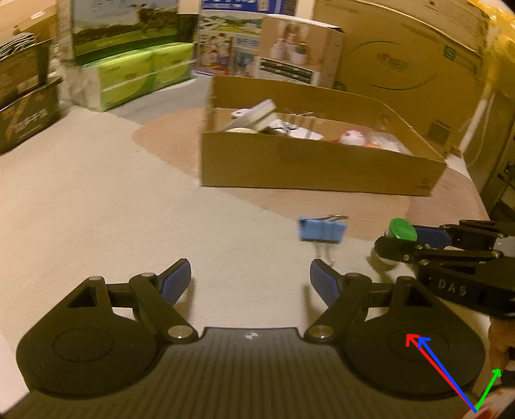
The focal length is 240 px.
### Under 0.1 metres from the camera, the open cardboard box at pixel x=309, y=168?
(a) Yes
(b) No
(b)

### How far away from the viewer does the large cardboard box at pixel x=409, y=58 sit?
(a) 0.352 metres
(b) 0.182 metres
(a)

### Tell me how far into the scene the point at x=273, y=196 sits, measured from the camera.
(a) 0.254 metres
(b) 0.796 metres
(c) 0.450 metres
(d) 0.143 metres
(a)

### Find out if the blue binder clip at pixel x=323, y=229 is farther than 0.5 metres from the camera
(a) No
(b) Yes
(a)

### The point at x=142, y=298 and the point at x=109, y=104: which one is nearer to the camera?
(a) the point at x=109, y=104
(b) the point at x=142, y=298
(b)

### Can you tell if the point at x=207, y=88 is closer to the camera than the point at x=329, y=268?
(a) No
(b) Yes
(a)

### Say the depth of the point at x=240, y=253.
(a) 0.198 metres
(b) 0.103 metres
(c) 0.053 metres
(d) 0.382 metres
(a)

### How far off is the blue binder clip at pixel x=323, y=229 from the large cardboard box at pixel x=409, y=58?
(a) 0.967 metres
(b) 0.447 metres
(b)

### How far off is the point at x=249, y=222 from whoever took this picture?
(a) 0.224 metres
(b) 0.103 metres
(a)

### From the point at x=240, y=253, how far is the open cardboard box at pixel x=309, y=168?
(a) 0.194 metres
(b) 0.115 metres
(b)

